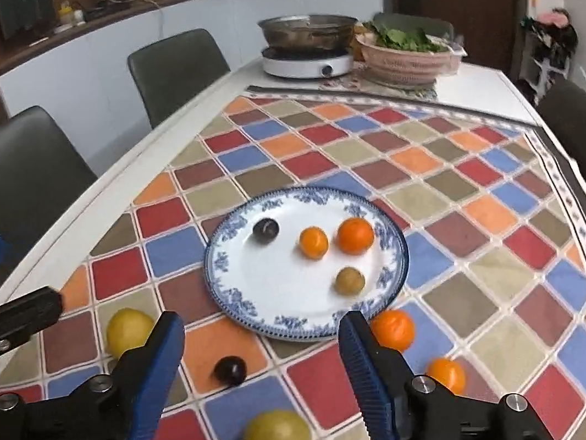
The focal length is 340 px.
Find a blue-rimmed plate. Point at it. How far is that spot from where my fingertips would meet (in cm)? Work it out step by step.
Where the fingertips would meet: at (264, 320), depth ≈ 12.9 cm
Blue-rimmed plate: at (270, 289), depth ≈ 33.4 cm
Ahead = object depth - fingertip depth = 33.4 - 12.9 = 20.5 cm
Right of the fingertips ≈ 0.8 cm
Down from the fingertips ≈ 2.5 cm
Total distance = sqrt(ahead^2 + right^2 + down^2) = sqrt(20.5^2 + 0.8^2 + 2.5^2) = 20.7 cm
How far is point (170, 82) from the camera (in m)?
0.891
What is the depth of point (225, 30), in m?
1.676
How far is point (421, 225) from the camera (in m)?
0.378
